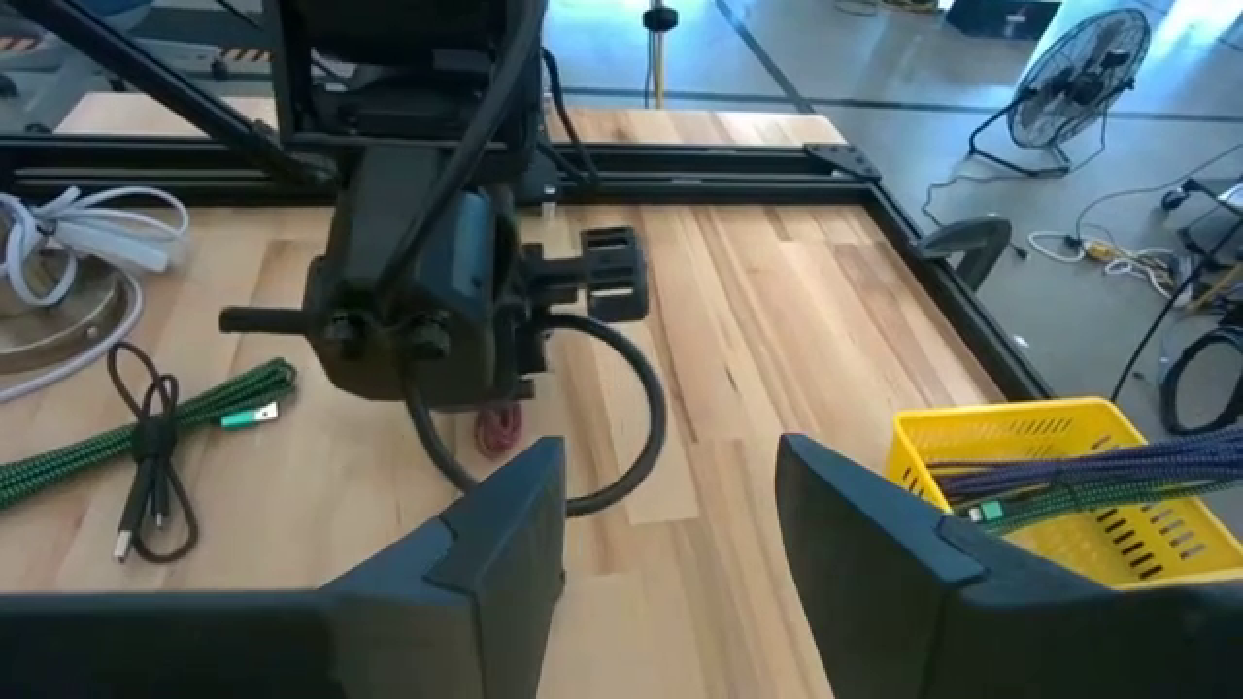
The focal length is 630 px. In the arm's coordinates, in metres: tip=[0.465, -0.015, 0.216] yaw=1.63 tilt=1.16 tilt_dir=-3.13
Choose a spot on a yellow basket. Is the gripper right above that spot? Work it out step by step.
Yellow basket: pixel (1150, 544)
Spot straight below the gripper: below the image
Gap right in the image ≈ 0.319 m
Gap up in the image ≈ 0.112 m
Image right, in the arm's axes = (cos(yaw), sin(yaw)) = (cos(1.63), sin(1.63)) = (-0.059, 0.998)
Image up, in the arm's axes = (-sin(yaw), cos(yaw)) = (-0.998, -0.059)
Move = gap right × image right + gap up × image up = 0.319 × (-0.059, 0.998) + 0.112 × (-0.998, -0.059) = (-0.131, 0.312) m
New position = tip + move = (0.465, -0.015) + (-0.131, 0.312) = (0.334, 0.297) m
Length of the move = √((-0.131)² + 0.312²) = 0.338 m
Lined up (within 0.02 m)? 0.338 ≥ 0.02, so no
